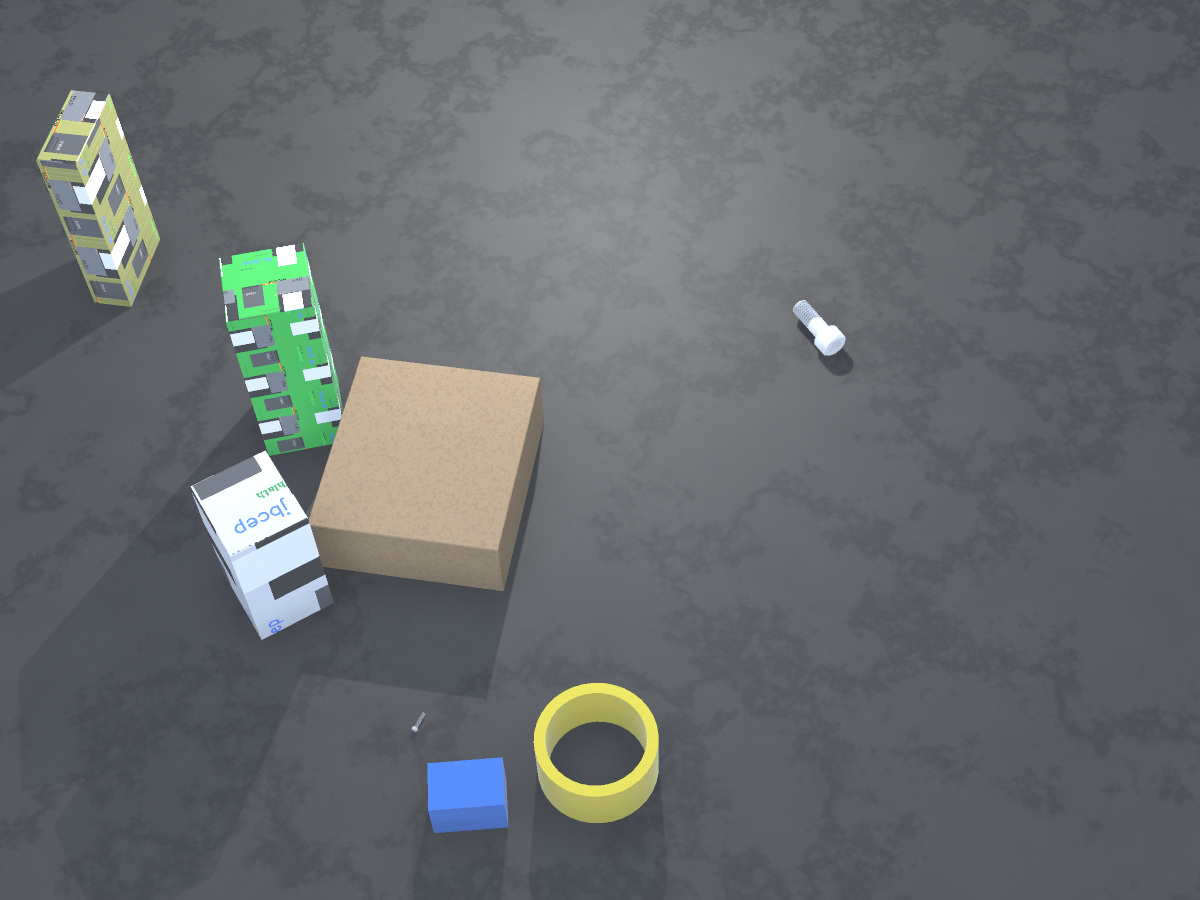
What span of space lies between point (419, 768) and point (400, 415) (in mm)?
300

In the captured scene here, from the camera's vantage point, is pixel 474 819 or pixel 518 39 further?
pixel 518 39

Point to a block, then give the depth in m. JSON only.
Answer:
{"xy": [467, 795], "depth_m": 1.289}

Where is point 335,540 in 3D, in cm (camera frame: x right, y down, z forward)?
(-21.4, 7.3, 141.6)

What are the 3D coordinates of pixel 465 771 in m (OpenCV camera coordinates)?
(-0.100, 0.239, 1.300)

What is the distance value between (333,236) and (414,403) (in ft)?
0.908

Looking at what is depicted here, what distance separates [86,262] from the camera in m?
1.584

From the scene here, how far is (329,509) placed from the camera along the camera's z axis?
141.3 cm

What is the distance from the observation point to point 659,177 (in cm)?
170.3

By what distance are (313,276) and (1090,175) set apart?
2.463 ft

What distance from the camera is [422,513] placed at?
1408mm

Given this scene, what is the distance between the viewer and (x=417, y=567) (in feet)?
4.689

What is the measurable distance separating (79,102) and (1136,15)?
1063 mm

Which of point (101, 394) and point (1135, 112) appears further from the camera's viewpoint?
point (1135, 112)

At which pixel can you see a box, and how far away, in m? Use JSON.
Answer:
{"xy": [99, 197], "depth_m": 1.529}

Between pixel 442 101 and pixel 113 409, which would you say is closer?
pixel 113 409

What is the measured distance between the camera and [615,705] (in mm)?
1337

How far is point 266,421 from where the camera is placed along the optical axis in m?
1.484

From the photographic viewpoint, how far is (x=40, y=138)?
176.1 cm
